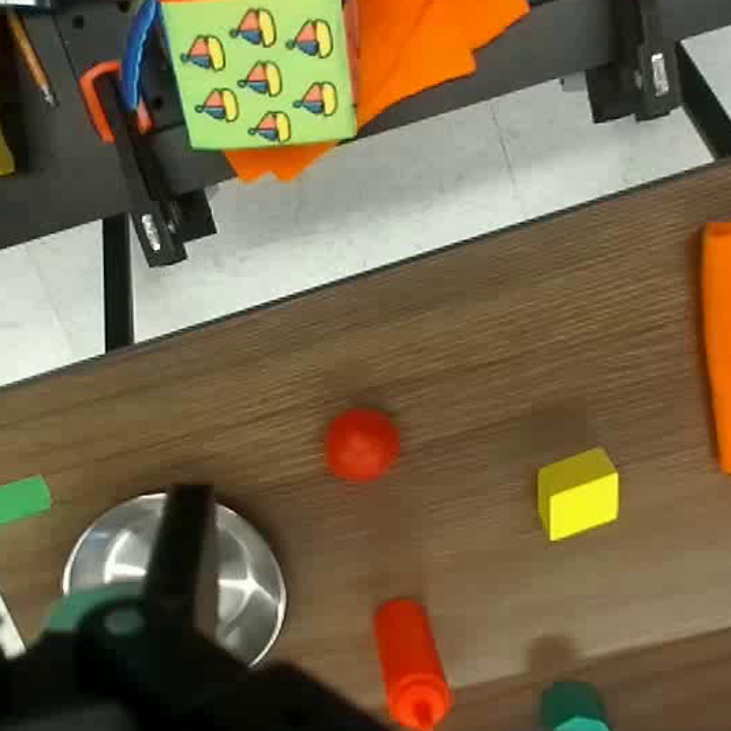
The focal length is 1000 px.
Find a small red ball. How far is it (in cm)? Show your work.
Pixel: (364, 433)
Edges: (325, 445), (399, 445)
Apparent size = 399 - 325 = 74 px
Physical size ~ 4.3 cm
Depth = focal length * physical size / apparent size = 1000 * 4.3 / 74 = 58.1 cm
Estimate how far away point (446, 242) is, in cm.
124.4
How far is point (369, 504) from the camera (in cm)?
62.3
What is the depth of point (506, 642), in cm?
65.3
